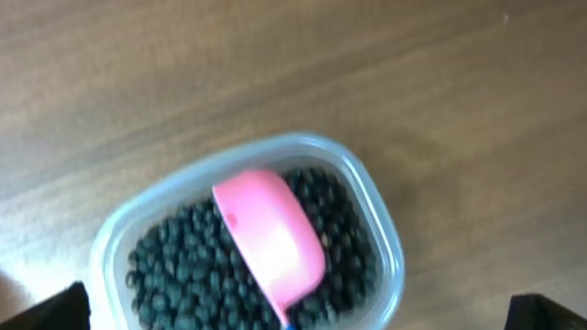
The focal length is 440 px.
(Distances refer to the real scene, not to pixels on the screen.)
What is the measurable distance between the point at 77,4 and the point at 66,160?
129 mm

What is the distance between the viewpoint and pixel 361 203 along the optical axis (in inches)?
9.15

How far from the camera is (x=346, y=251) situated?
24.7cm

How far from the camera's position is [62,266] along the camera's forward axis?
31.9 cm

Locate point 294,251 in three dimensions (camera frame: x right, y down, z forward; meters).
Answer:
(0.000, 0.040, 0.208)

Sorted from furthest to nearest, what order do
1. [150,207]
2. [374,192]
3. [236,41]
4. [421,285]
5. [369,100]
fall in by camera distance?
[236,41], [369,100], [421,285], [150,207], [374,192]

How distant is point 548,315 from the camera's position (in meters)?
0.081

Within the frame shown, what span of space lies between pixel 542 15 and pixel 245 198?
0.253 m

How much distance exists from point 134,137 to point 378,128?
17.8cm

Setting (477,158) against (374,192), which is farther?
(477,158)

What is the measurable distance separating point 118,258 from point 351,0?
0.237m

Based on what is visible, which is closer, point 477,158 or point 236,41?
point 477,158

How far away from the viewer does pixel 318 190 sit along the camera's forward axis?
0.843 ft

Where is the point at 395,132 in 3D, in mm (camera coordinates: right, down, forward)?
(70, -22, 304)

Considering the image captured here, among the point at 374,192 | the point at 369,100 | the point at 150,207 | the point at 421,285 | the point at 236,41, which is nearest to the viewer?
the point at 374,192

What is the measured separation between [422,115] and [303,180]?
103 millimetres

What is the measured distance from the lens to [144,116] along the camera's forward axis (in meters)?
0.331

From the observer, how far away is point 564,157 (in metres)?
0.286

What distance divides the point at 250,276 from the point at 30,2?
0.979ft

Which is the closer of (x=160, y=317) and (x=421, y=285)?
(x=160, y=317)

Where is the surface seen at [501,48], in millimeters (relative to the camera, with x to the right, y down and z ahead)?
(147, -82, 304)

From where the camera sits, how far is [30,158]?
1.107 ft

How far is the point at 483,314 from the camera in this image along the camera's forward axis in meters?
0.277
